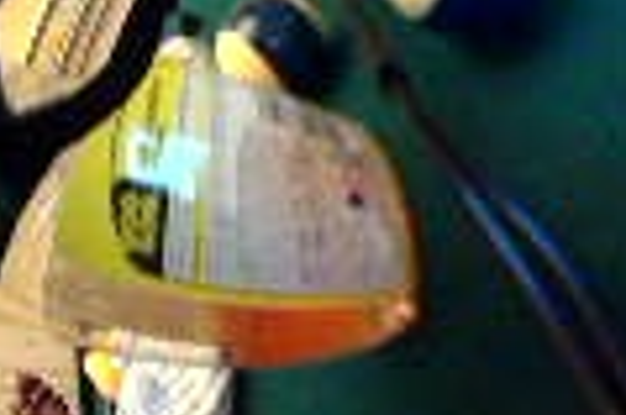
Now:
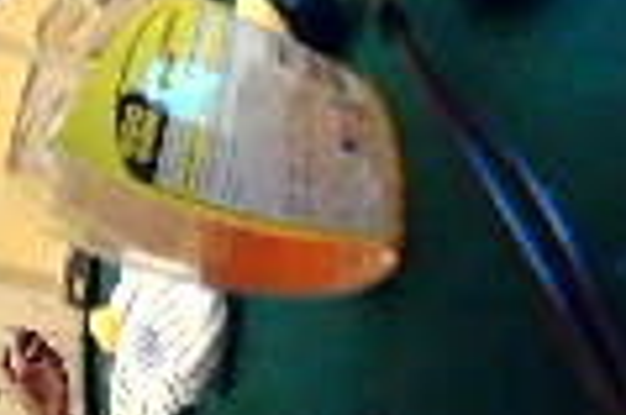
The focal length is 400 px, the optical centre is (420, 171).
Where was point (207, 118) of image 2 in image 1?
[207, 195]
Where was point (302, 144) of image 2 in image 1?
[307, 207]
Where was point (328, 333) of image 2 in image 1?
[343, 383]
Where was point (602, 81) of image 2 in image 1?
[608, 127]
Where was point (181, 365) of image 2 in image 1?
[189, 414]
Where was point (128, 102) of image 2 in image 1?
[122, 191]
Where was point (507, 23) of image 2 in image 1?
[505, 65]
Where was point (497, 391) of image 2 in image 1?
out of view
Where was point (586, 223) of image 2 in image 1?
[601, 273]
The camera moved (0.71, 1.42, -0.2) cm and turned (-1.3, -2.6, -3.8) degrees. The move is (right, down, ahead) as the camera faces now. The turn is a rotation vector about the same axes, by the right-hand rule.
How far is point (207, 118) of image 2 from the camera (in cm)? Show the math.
In image 1: (207, 195)
Lens distortion: too large to triangulate
Estimated depth ~ 9.2 cm
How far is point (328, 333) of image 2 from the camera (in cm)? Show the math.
In image 1: (343, 383)
Lens distortion: too large to triangulate
Estimated depth ~ 15.0 cm
